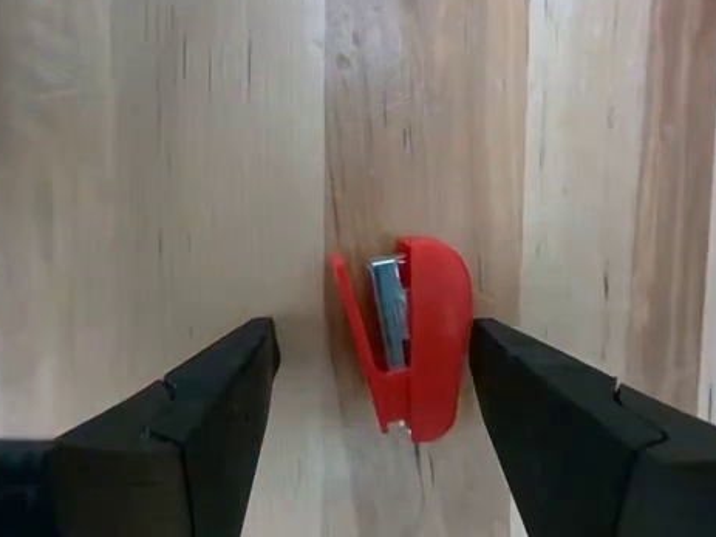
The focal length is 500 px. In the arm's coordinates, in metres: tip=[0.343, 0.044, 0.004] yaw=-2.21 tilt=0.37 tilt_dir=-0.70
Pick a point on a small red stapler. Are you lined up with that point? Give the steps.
Small red stapler: at (416, 339)
Spot straight below the gripper: (374, 350)
Offset right in the image ≈ 0.007 m
Offset up in the image ≈ 0.004 m
Image right, in the arm's axes = (cos(yaw), sin(yaw)) = (cos(-2.21), sin(-2.21)) = (-0.597, -0.803)
Image up, in the arm's axes = (-sin(yaw), cos(yaw)) = (0.803, -0.597)
Move = offset right × image right + offset up × image up = 0.007 × (-0.597, -0.803) + 0.004 × (0.803, -0.597) = (-0.001, -0.008) m
New position = tip + move = (0.343, 0.044) + (-0.001, -0.008) = (0.342, 0.036) m
Length of the move = √((-0.001)² + (-0.008)²) = 0.008 m
Lined up (within 0.02 m)? 0.008 < 0.02, so yes
